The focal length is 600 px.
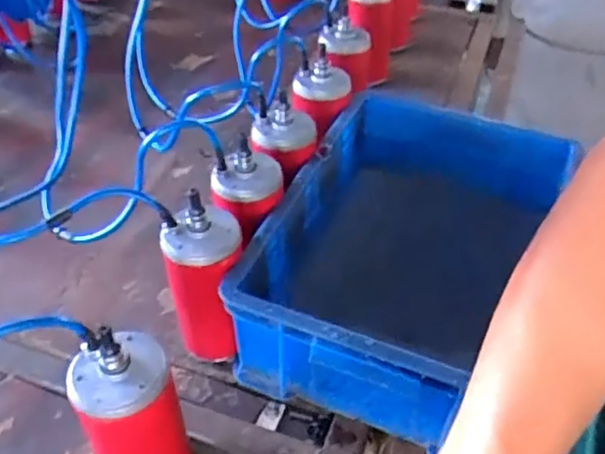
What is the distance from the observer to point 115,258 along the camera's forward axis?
2.647ft

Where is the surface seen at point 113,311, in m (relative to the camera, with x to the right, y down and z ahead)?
(-0.224, 0.100, 0.719)

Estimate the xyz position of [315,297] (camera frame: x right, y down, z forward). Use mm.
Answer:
(16, 85, 728)

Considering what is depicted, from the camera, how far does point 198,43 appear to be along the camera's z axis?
126.2 cm

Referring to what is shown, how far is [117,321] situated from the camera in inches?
28.17

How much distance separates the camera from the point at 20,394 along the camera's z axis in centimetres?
64.4

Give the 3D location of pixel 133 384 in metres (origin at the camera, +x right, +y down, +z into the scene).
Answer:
(-0.127, 0.118, 0.459)

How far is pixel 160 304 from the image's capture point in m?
0.73

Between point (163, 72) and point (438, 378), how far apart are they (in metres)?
0.87

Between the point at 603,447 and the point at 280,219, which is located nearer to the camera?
the point at 603,447

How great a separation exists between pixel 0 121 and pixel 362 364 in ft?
2.78

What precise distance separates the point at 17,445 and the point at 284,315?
0.31 m

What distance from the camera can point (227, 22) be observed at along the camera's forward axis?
50.37 inches

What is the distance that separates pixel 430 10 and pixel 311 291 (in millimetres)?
841

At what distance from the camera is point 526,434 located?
1.135 ft

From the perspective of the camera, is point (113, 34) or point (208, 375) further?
point (113, 34)

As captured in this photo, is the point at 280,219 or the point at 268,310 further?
the point at 280,219

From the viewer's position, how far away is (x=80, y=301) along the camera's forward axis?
725 mm

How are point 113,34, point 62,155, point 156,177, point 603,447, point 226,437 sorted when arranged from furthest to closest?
1. point 113,34
2. point 156,177
3. point 62,155
4. point 226,437
5. point 603,447

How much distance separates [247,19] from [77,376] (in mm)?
805

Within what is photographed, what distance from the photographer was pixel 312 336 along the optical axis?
0.53 meters

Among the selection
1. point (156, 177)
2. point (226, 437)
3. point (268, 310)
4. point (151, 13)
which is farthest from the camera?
point (151, 13)

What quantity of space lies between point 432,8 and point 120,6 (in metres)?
0.67
